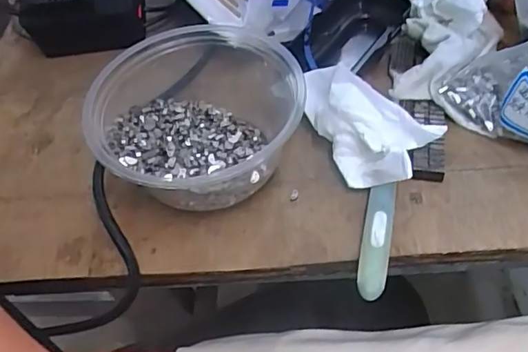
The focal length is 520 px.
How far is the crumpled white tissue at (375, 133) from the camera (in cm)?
29.6
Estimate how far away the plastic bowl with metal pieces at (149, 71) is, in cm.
30.1
